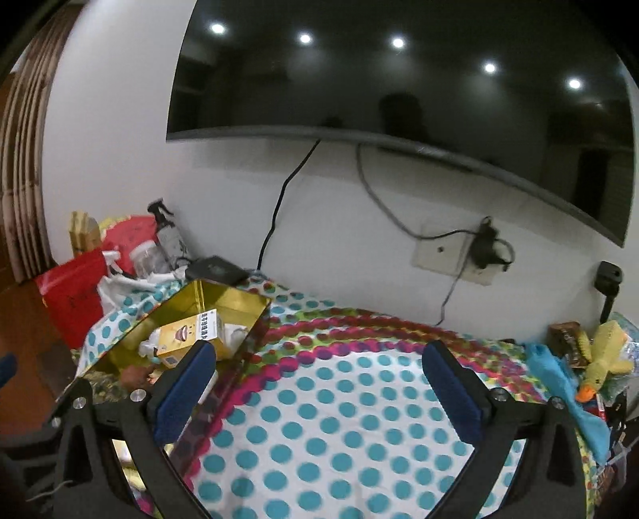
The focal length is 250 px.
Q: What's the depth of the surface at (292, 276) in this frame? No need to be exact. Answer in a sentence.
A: It's roughly 52 cm from the lens.
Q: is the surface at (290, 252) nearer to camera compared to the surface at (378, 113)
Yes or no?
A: no
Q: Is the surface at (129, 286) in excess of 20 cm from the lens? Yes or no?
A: yes
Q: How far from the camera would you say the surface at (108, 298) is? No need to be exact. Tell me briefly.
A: About 35 cm from the camera.
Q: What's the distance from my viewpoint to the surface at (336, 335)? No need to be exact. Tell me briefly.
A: 41 cm from the camera.
